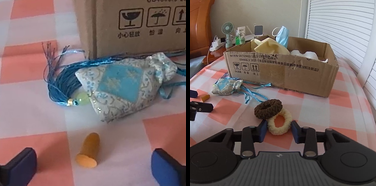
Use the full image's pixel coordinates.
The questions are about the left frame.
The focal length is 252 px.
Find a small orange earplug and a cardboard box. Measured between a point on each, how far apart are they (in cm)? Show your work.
Small orange earplug: at (89, 149), depth: about 15.9 cm
Cardboard box: at (165, 17), depth: about 20.1 cm
Gap in the image plane: about 11.8 cm
Depth gap = 20.1 - 15.9 = 4.2 cm
Straight-line distance = sqrt(gap in the image plane^2 + depth gap^2) = sqrt(11.8^2 + 4.2^2) = 12.5 cm
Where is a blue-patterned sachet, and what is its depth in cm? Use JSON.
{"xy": [124, 90], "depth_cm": 18.2}
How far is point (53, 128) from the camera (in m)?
0.182
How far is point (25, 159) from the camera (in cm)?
12.9
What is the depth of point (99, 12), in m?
0.188
